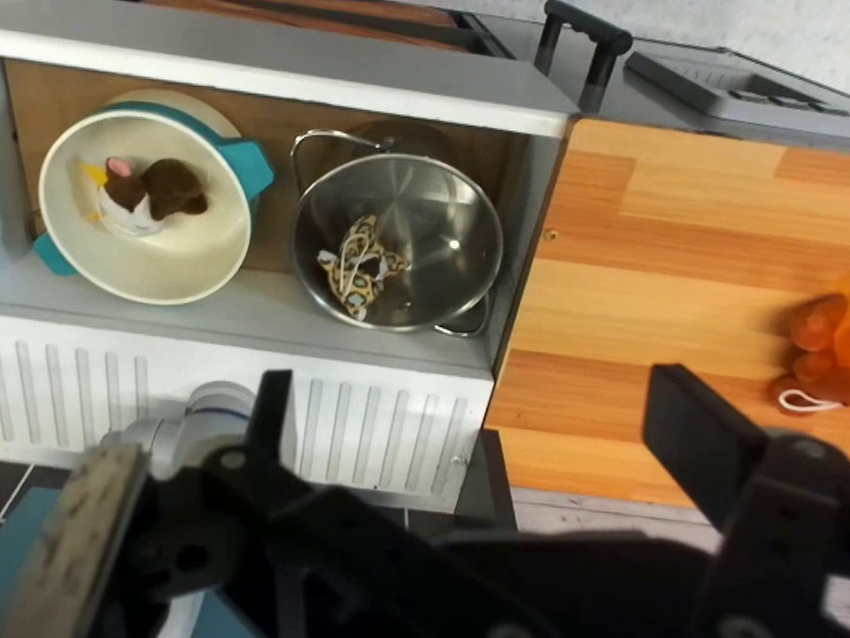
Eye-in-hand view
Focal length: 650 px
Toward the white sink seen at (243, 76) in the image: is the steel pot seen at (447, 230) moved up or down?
up

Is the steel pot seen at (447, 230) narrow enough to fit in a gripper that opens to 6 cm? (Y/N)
N

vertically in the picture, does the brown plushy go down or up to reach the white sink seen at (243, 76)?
up

